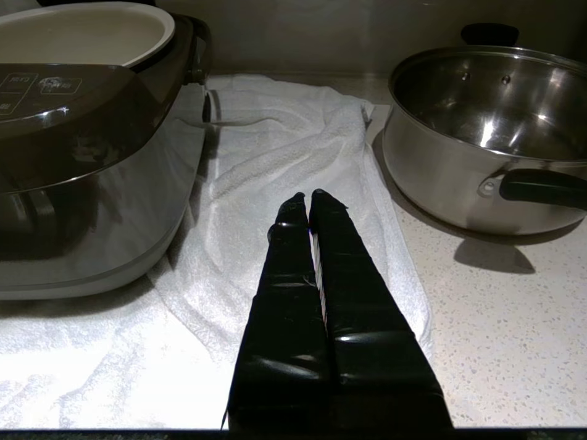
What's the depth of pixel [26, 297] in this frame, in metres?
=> 0.297 metres, roughly.
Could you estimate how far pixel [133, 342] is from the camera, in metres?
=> 0.323 metres.
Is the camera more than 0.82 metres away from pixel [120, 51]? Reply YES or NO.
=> NO.
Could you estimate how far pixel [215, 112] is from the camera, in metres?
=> Depth: 0.556 metres.
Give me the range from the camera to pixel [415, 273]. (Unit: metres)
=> It's about 0.387 metres away.
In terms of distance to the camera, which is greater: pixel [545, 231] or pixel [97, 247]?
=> Pixel [545, 231], I'd say.
